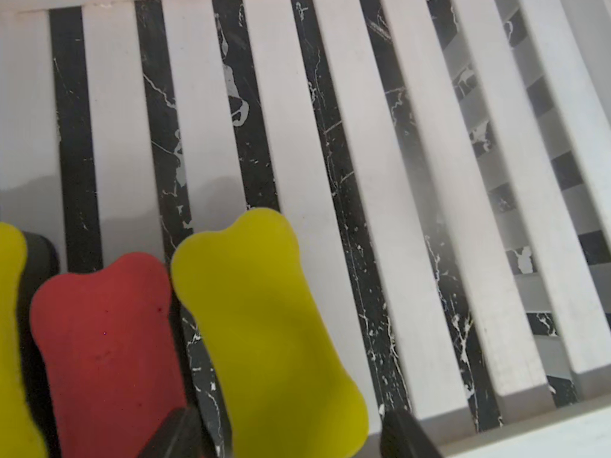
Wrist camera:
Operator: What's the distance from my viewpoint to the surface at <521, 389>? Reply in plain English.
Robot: The depth of the surface at <521, 389> is 5.7in.
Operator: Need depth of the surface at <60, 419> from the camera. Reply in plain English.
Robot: The distance from the camera to the surface at <60, 419> is 4.1in.
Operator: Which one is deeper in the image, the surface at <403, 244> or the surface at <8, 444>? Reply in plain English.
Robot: Between the surface at <8, 444> and the surface at <403, 244>, the more distant from the lens is the surface at <403, 244>.
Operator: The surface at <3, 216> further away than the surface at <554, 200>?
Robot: no
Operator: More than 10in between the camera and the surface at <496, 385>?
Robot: no
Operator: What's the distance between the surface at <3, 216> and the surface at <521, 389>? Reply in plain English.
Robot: The actual distance between the surface at <3, 216> and the surface at <521, 389> is close to 7.1in.
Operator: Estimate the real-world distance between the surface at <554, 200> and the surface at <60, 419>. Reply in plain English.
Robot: The distance of the surface at <554, 200> from the surface at <60, 419> is about 7.0in.
